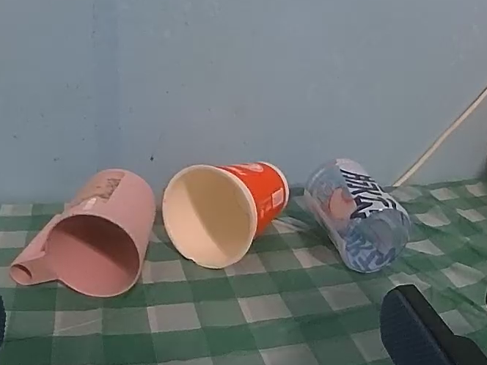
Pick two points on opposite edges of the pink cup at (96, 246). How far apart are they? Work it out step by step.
Physical span ≈ 7.8 cm
Edge pixels: (62, 214), (134, 283)
Span in the image = √((134 − 62)² + (283 − 214)²) = 100 px
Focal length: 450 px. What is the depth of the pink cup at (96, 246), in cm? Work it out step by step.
Distance = focal length × physical span / span in the image = 450 × 7.8 / 100 = 35.1 cm
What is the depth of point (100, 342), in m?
0.29
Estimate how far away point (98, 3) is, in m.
0.42
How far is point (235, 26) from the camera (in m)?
0.45
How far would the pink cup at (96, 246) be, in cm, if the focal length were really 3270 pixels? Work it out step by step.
Distance = focal length × physical span / span in the image = 3270 × 7.8 / 100 = 255.1 cm
